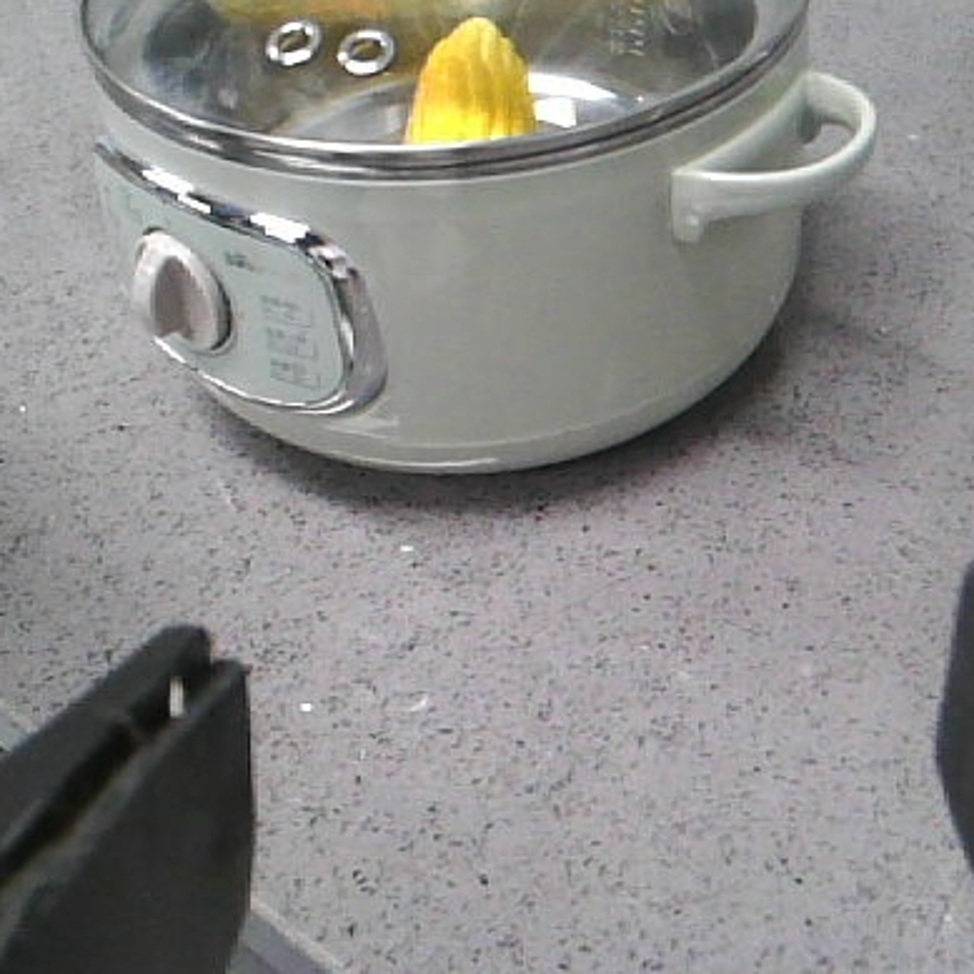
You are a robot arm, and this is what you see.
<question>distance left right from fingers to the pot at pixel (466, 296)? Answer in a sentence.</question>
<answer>With respect to the gripper tips, the lateral displacement of the pot is 0.032 meters left.</answer>
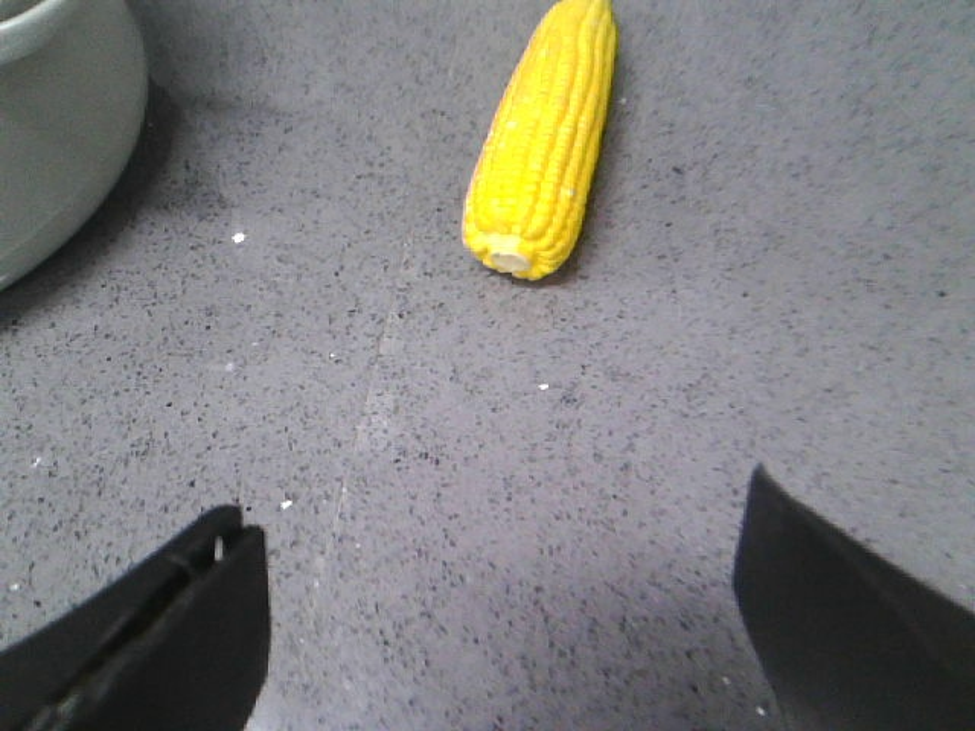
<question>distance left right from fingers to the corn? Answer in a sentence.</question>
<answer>With respect to the gripper tips, the lateral displacement of the corn is 0.018 meters right.</answer>
